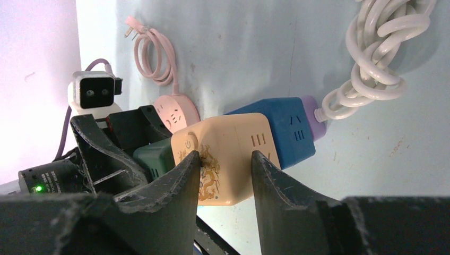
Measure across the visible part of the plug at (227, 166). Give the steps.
Actual size ≈ 5.5 cm
Opposite edges: (214, 117), (238, 202)
Size in pixels = √((238 - 214)² + (202 - 117)²) = 88 px
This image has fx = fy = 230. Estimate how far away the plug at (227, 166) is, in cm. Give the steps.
Distance from the camera = focal length × actual size / size in pixels = 230 × 5.5 / 88 = 14.4 cm
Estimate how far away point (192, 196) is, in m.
0.11
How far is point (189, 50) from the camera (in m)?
0.36
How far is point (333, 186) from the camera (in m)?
0.25
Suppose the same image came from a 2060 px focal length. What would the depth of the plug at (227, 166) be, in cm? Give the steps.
Distance from the camera = focal length × actual size / size in pixels = 2060 × 5.5 / 88 = 128.8 cm
